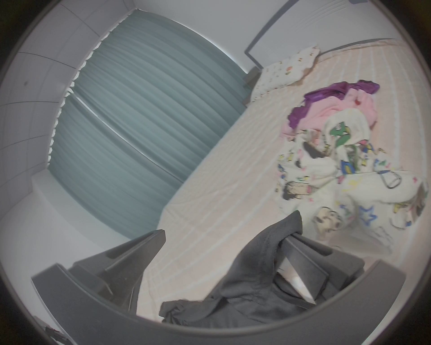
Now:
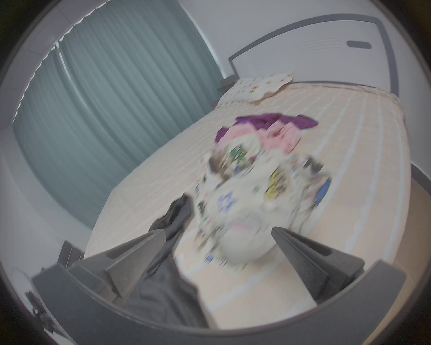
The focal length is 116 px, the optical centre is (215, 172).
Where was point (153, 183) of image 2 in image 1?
[214, 194]
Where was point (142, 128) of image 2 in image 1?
[181, 143]
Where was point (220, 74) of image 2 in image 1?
[241, 71]
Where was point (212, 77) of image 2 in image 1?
[235, 76]
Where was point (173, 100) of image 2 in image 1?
[205, 109]
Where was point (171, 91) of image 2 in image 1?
[200, 101]
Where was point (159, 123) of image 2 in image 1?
[197, 134]
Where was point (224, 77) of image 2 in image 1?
[246, 72]
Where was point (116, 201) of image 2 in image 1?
[172, 219]
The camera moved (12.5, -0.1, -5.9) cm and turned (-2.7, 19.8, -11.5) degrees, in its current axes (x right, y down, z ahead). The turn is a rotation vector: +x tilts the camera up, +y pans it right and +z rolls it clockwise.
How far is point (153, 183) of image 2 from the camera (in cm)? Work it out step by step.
Match in image 1: (214, 194)
Lens distortion: too large to triangulate
Depth by eye ~ 55.9 cm
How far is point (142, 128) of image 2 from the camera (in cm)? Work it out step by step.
Match in image 1: (181, 143)
Lens distortion: too large to triangulate
Depth by eye ~ 124.8 cm
